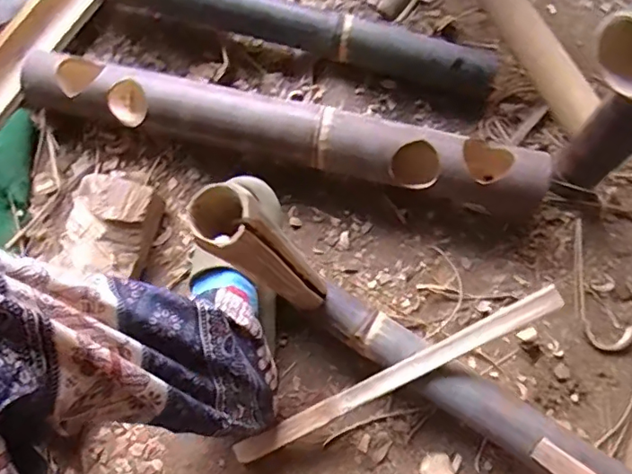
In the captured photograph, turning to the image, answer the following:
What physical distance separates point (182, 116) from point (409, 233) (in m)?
0.314

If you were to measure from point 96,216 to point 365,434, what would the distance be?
406mm

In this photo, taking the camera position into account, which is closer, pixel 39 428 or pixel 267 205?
pixel 39 428

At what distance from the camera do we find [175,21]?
730 millimetres

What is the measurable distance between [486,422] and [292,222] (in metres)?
0.321

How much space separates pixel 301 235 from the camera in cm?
67.0

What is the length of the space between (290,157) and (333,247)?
12.5 centimetres

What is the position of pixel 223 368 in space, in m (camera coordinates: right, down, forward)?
(-0.088, 0.125, 0.498)

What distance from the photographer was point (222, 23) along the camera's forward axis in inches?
28.07

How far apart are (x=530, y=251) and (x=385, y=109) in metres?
0.264

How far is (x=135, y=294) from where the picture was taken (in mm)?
464

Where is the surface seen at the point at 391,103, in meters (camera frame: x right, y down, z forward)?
(0.103, -0.181, 0.709)

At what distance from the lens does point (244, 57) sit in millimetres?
719

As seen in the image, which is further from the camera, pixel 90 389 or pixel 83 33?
pixel 83 33

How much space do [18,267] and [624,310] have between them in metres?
0.640

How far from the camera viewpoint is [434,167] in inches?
23.51

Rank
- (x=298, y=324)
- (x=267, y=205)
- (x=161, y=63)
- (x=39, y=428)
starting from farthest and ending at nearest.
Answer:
(x=161, y=63) → (x=298, y=324) → (x=267, y=205) → (x=39, y=428)

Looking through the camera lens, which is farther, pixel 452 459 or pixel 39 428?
pixel 452 459

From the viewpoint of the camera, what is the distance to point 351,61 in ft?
2.266

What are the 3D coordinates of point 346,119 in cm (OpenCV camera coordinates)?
(3.5, -13.8, 61.4)

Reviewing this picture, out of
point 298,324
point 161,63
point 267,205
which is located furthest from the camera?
point 161,63

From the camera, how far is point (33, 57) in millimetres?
699

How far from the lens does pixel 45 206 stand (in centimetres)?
68.3
